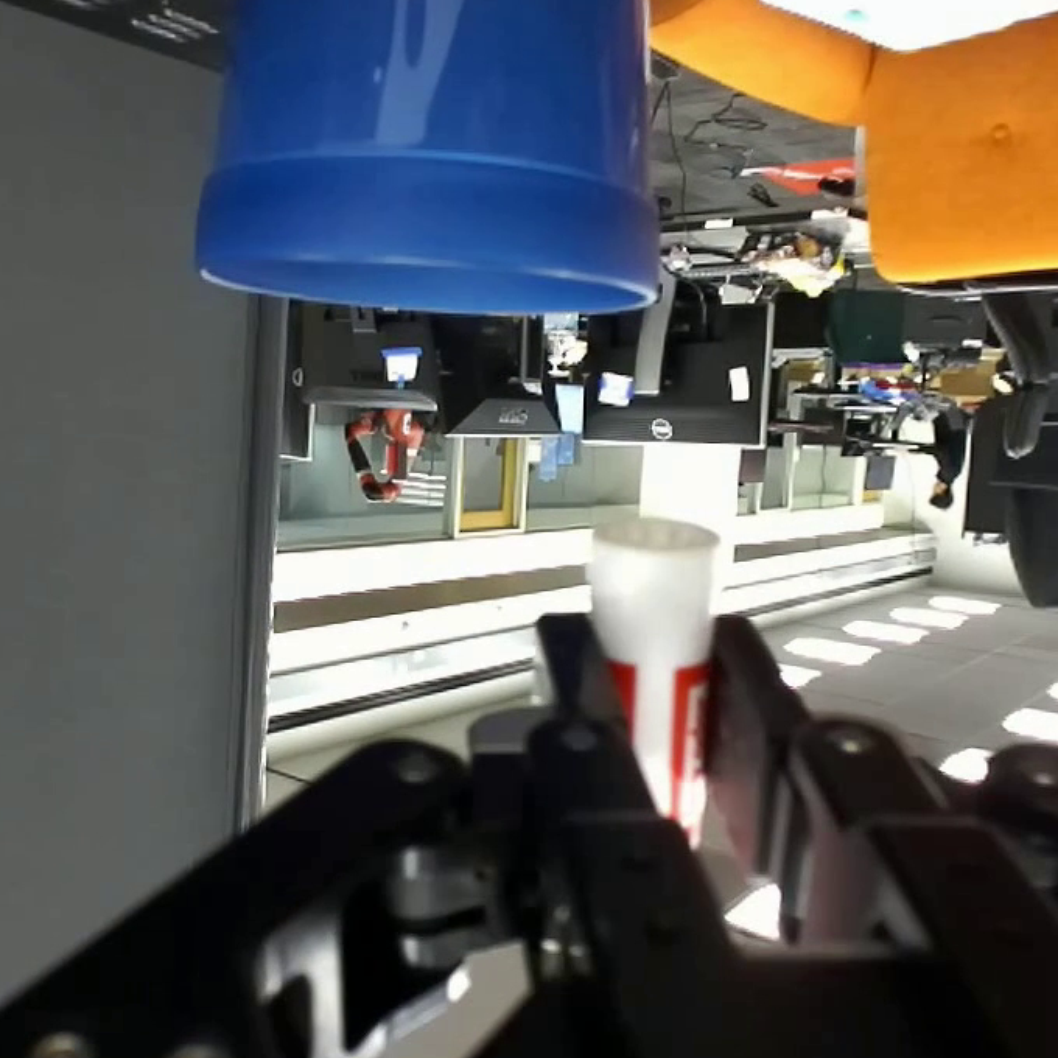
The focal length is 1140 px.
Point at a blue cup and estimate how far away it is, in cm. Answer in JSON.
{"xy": [430, 167], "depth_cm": 17.8}
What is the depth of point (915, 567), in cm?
827.4
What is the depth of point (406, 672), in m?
5.23
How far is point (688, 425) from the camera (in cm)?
351.4
